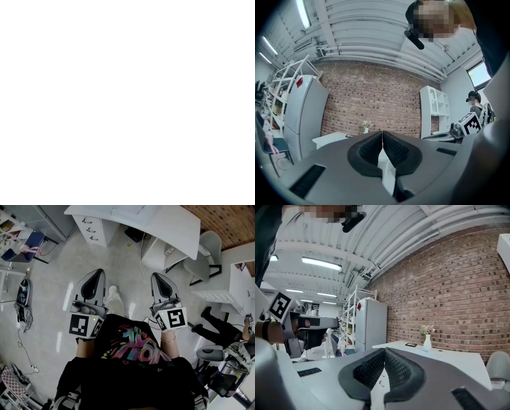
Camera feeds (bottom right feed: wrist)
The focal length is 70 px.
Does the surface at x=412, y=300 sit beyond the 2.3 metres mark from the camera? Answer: no
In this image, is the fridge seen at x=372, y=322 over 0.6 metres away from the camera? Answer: yes
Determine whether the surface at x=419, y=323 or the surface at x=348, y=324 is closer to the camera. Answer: the surface at x=419, y=323
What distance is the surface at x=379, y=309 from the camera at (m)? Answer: about 1.54 metres
